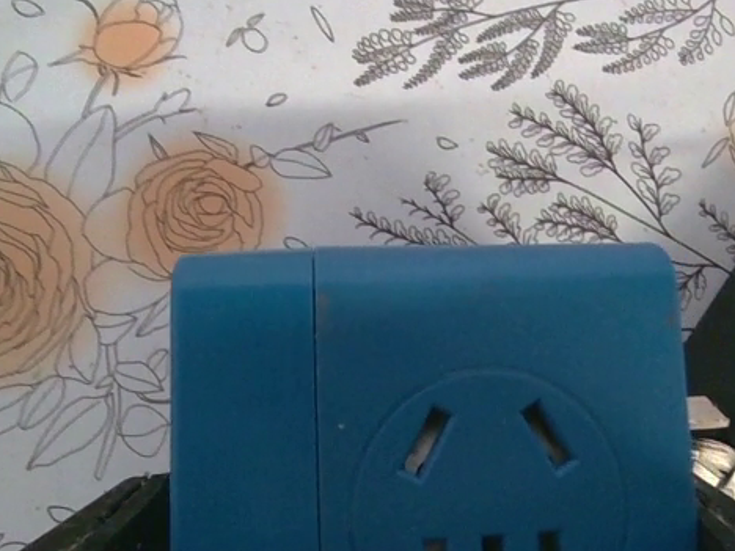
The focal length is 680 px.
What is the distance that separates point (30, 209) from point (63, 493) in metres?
0.054

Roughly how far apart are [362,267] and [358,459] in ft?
0.068

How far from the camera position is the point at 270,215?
0.136 metres

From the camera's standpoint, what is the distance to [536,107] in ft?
0.468

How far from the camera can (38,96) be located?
13.5cm

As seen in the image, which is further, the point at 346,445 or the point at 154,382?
the point at 154,382

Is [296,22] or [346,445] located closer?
[346,445]

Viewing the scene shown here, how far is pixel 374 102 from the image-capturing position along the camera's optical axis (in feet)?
0.460

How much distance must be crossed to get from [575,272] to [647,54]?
0.092m

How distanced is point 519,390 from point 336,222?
70 millimetres

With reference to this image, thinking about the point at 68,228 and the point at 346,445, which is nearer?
the point at 346,445

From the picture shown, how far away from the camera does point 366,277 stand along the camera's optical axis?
76 mm

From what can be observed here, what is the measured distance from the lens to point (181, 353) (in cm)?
7.4

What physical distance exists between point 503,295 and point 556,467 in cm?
2.0

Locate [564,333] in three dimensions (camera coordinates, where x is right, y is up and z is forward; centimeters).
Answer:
(2.2, -0.7, 7.6)

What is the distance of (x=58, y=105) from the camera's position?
0.444 ft

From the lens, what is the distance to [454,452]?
7.4 cm

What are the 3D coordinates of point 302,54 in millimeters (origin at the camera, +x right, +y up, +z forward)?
(-13, 46, 140)

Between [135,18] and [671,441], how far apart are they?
0.410 feet

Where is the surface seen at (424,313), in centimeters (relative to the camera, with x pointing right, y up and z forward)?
(0.6, -0.4, 7.5)

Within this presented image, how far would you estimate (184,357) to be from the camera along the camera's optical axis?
0.243 feet
